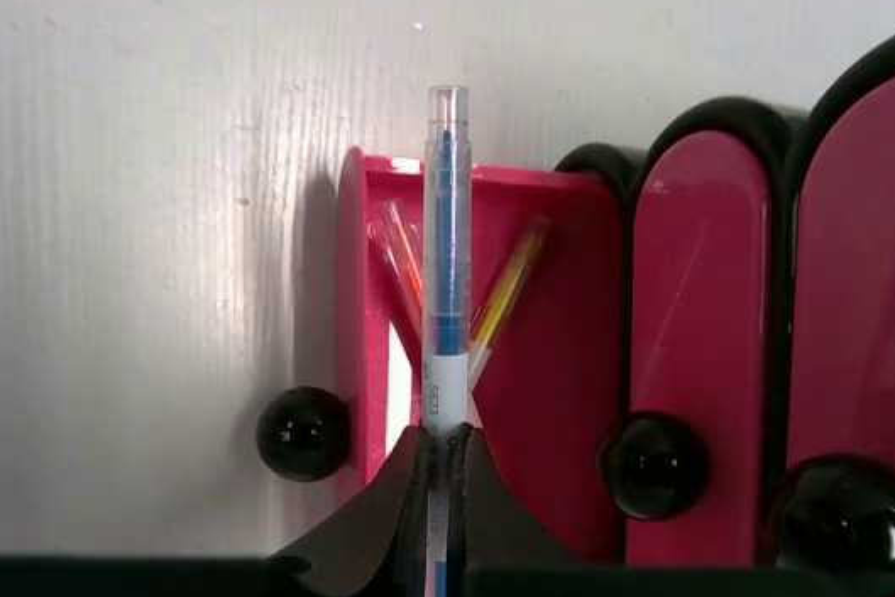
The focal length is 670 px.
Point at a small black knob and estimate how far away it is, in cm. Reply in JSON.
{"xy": [301, 432], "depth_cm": 19.9}
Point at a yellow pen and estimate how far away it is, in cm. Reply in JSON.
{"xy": [501, 300], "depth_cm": 24.0}
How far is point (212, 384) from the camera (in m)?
0.218
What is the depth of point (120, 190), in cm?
20.1
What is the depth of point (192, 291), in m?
0.213
